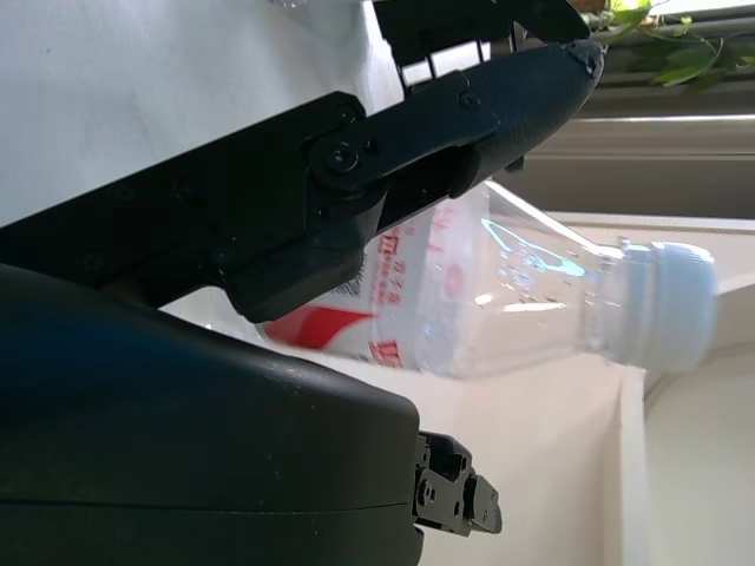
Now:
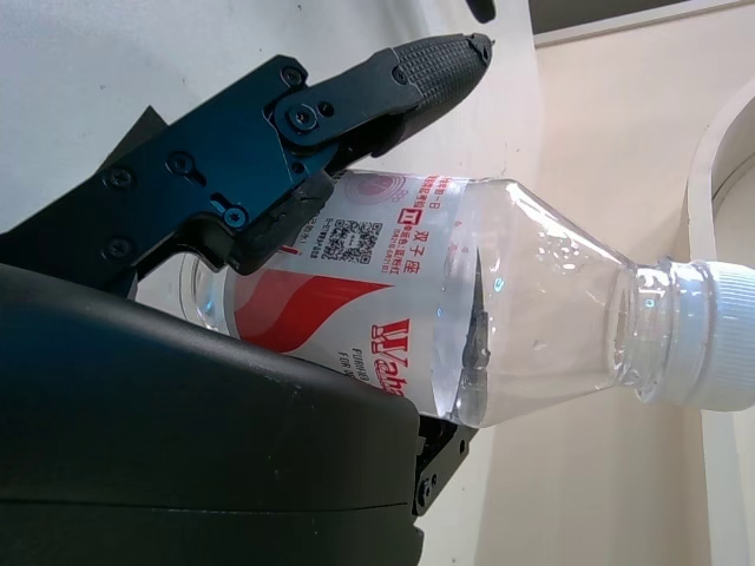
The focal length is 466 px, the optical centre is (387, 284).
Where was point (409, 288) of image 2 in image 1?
moved
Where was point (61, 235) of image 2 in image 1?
on the gripper
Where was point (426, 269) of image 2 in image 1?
moved
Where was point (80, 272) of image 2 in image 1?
on the gripper
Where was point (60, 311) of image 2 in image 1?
on the gripper
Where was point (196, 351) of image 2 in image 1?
on the gripper
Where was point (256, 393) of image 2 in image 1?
on the gripper
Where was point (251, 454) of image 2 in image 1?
on the gripper
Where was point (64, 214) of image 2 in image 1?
on the gripper
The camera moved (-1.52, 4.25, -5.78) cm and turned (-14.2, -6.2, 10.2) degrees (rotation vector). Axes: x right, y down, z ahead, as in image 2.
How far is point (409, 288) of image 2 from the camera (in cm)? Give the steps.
In image 1: it moved, so can't triangulate
Estimated depth ≈ 8.6 cm
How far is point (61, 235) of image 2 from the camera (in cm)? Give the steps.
In image 1: it moves with the camera, so can't triangulate
Estimated depth ≈ 6.2 cm
